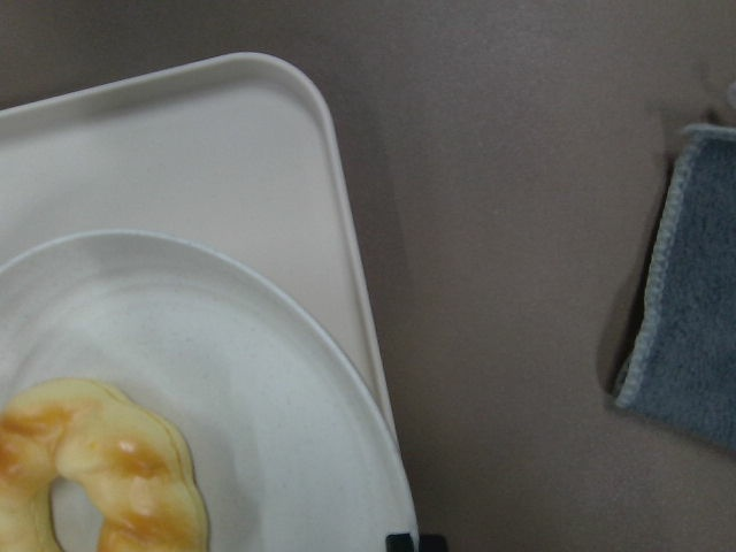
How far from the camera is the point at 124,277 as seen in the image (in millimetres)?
188

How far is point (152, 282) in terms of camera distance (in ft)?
0.616

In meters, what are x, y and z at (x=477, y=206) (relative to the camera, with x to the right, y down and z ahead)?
(0.042, -0.026, 0.206)

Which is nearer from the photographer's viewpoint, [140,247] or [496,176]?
[140,247]

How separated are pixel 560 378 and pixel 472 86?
0.118 m

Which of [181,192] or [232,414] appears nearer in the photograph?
[232,414]

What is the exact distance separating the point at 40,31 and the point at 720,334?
29.0 cm

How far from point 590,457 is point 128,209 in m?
0.208

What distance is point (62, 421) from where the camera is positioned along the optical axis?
0.177m

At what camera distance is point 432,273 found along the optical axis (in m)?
0.209

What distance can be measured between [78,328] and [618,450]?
0.684 feet

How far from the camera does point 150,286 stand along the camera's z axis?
18.9cm

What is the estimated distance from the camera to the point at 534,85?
0.658 ft

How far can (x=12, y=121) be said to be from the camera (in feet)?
0.700

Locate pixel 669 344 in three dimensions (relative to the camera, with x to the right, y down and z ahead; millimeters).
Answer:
(107, 25, 189)

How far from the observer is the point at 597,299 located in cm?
20.3
